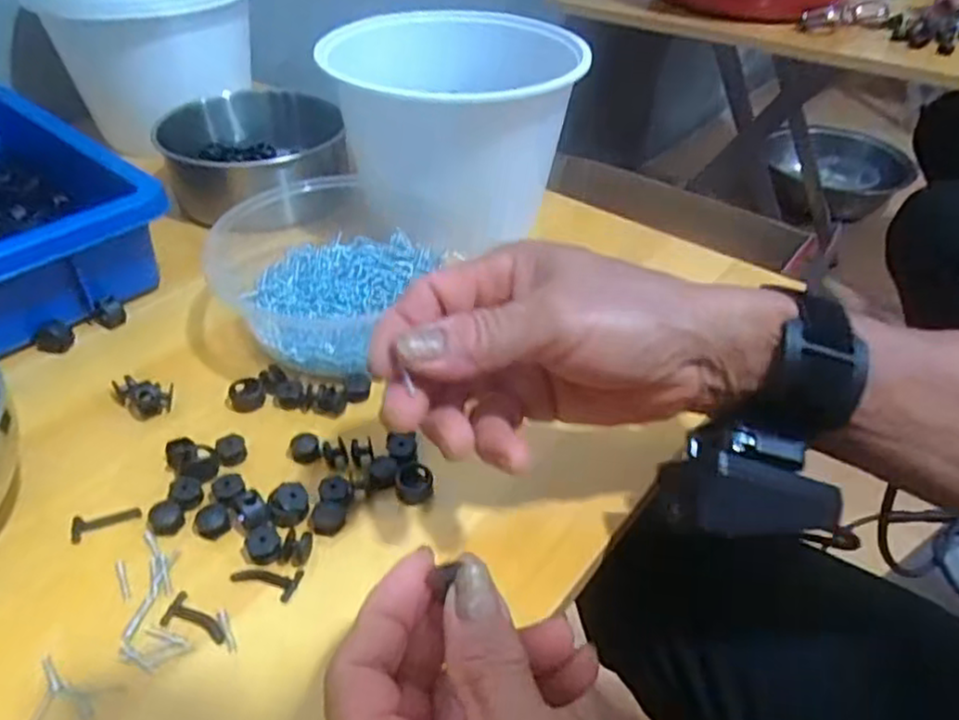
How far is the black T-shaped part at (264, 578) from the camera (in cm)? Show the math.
Edge pixels: (229, 578), (301, 581)
Physical size: about 2.8 cm
Size in the image = sqrt((301 - 229)^2 + (581 - 578)^2) = 72 px
Focal length: about 700 px
Depth = focal length * physical size / size in the image = 700 * 2.8 / 72 = 27.2 cm
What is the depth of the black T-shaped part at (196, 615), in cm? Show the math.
Edge pixels: (161, 618), (226, 639)
Physical size: about 2.6 cm
Size in the image = sqrt((226 - 161)^2 + (639 - 618)^2) = 68 px
Depth = focal length * physical size / size in the image = 700 * 2.6 / 68 = 26.8 cm
